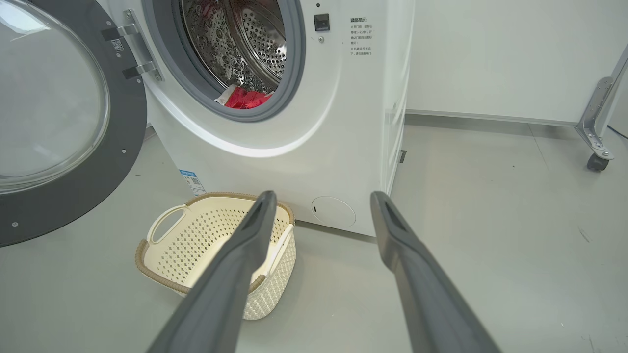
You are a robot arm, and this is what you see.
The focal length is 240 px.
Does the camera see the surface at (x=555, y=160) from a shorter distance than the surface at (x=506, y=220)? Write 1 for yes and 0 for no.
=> 0
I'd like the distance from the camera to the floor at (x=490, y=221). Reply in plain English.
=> I'd say 61.3 cm.
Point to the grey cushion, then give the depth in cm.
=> I can't tell, because I don't see any grey cushion.
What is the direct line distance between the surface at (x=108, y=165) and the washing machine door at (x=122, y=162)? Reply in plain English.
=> About 2.5 cm.
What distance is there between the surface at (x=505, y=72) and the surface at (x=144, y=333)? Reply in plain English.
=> Somewhere around 121.2 cm.
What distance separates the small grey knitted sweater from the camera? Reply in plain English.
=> This image doesn't seem to have a small grey knitted sweater in it.
